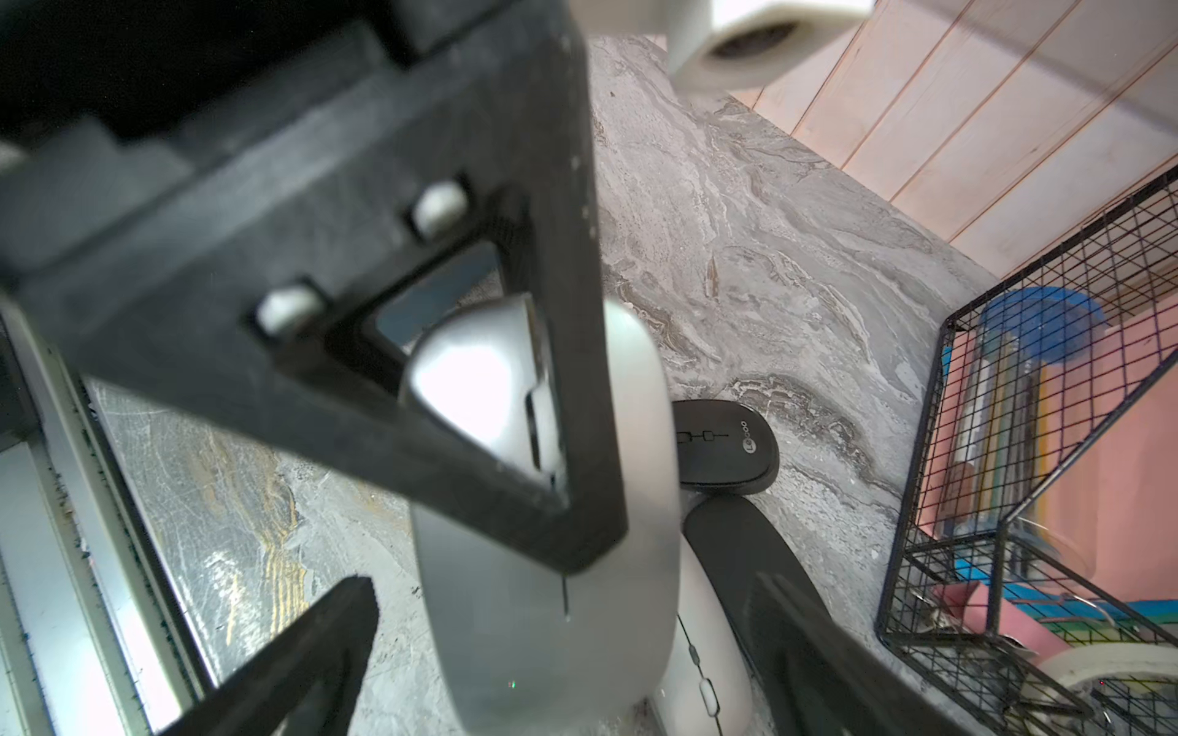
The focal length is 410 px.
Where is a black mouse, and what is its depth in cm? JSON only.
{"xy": [726, 438], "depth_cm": 27.1}
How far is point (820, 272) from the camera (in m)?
0.41
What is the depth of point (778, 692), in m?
0.08
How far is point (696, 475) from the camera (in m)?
0.26
